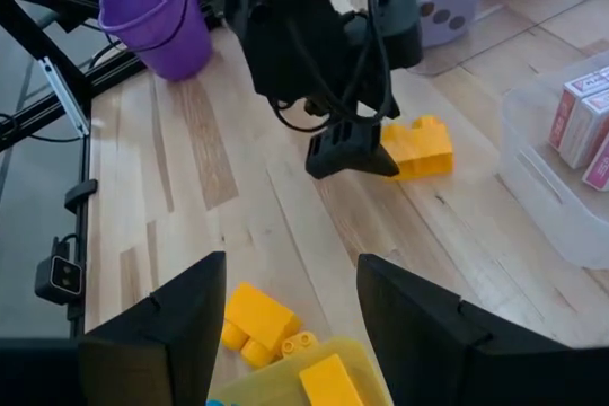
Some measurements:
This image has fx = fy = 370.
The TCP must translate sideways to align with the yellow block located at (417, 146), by 14.4 cm to the right.
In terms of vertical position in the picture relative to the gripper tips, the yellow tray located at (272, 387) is further down.
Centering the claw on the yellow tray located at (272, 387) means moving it 0.1 cm to the left and 18.4 cm down.
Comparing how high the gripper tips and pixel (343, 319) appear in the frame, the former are higher.
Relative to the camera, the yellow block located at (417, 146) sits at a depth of 36.0 cm.
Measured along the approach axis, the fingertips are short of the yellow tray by 12.8 cm.
